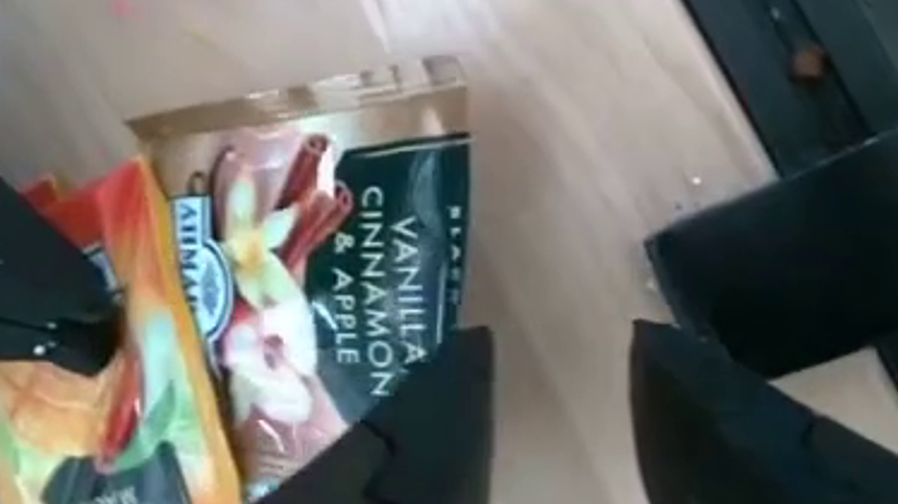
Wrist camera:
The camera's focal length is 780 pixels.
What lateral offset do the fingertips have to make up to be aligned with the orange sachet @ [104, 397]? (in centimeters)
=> 8.2 cm left
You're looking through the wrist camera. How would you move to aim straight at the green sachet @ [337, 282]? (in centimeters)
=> 3.3 cm left / 0.1 cm up
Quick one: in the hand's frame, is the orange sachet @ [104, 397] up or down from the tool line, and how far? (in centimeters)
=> 2.9 cm down
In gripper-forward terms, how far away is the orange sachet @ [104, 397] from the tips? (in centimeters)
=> about 3.0 cm
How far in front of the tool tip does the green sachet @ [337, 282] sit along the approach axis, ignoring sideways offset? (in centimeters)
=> about 1.7 cm
